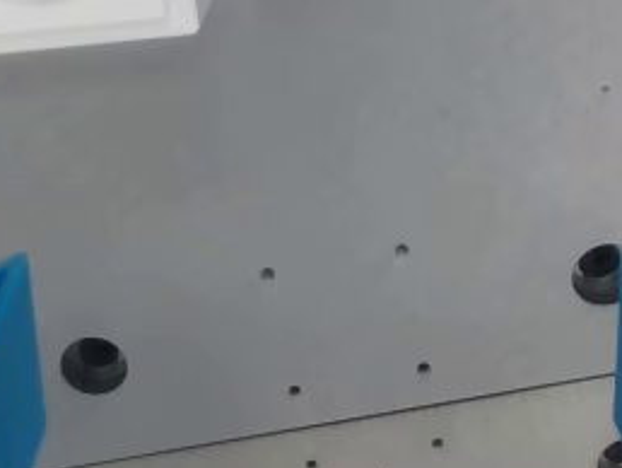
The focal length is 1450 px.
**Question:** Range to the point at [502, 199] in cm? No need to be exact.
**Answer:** The camera is 38 cm from the point at [502, 199].

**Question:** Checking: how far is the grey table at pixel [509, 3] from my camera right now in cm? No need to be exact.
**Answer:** I'd estimate 36 cm.

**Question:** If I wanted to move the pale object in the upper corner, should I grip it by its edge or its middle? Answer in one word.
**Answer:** Edge

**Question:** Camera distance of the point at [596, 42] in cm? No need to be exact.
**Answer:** It's about 36 cm away.

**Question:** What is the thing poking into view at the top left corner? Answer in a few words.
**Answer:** A white object with a raised rim

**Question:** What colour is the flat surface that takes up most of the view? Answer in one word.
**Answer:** Grey

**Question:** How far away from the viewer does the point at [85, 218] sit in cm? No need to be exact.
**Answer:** 38 cm from the camera.

